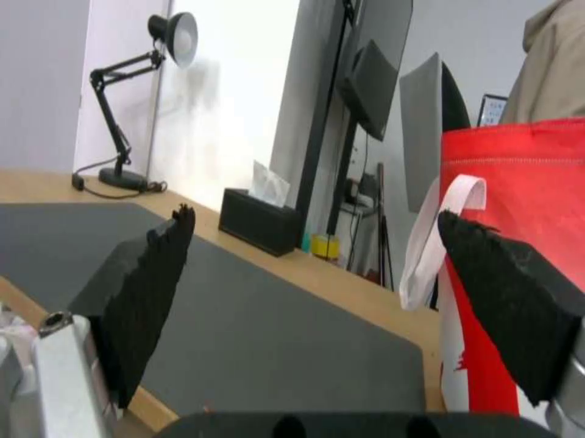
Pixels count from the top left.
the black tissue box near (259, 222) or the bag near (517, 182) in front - The bag
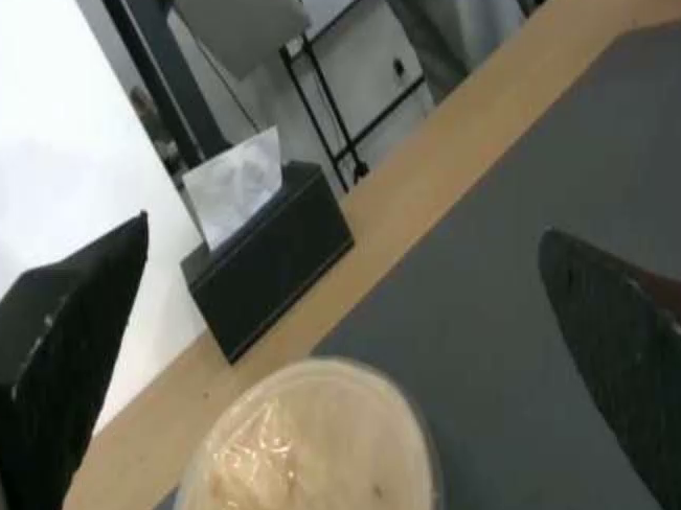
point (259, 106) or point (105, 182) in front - Point (105, 182)
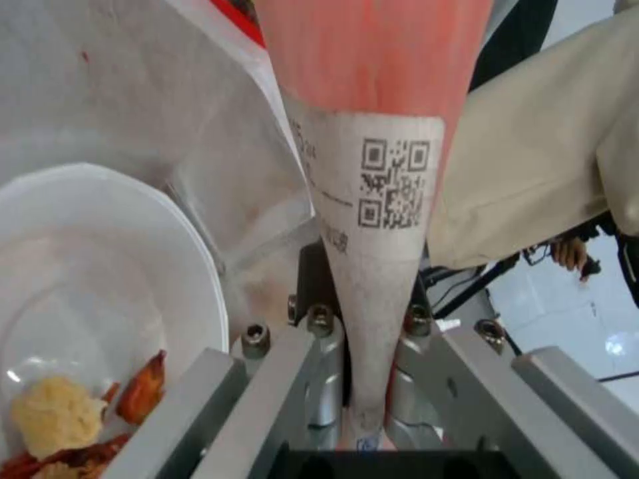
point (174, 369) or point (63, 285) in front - Point (63, 285)
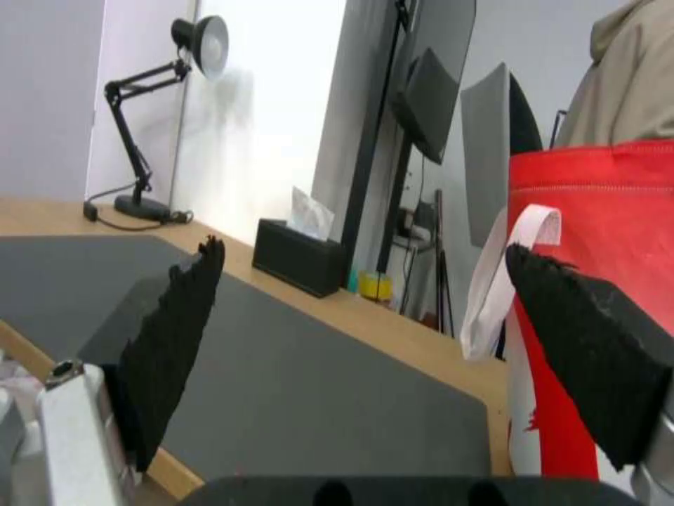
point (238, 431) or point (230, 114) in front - Point (238, 431)
